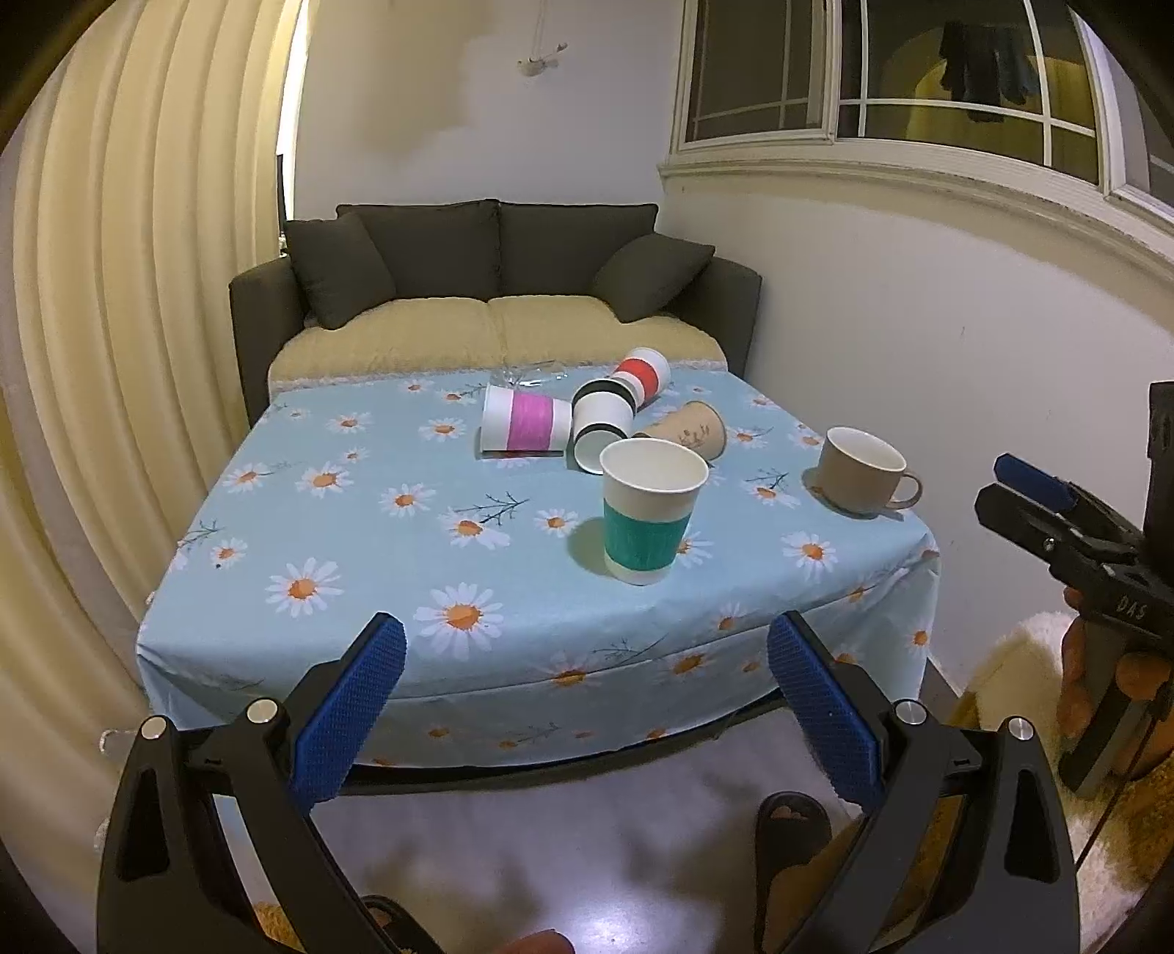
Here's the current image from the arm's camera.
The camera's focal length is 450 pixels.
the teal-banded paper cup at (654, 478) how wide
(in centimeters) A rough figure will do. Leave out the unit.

6

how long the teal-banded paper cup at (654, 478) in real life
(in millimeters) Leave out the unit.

105

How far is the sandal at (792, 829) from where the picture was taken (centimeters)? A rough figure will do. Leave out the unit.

45

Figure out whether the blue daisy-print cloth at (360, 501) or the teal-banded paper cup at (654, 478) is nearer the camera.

teal-banded paper cup

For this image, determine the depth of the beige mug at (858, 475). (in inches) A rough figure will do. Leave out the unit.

16

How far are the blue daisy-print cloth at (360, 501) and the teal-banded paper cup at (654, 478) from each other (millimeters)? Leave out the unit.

273

